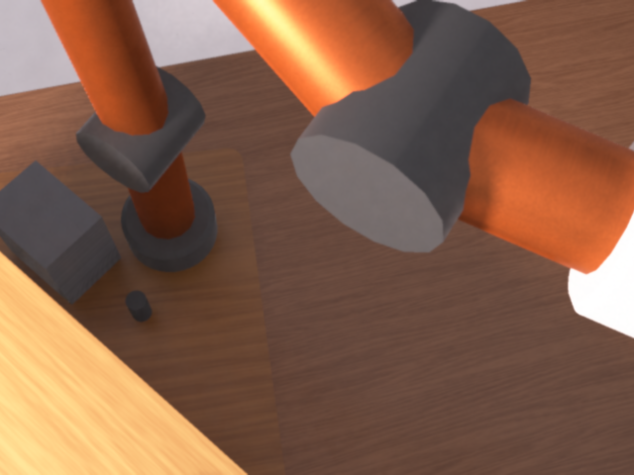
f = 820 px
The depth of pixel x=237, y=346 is 24.9in.
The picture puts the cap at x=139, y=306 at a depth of 24.0in.
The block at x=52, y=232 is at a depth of 22.8in.
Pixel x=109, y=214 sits 26.4in from the camera.
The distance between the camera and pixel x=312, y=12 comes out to 9.3in.
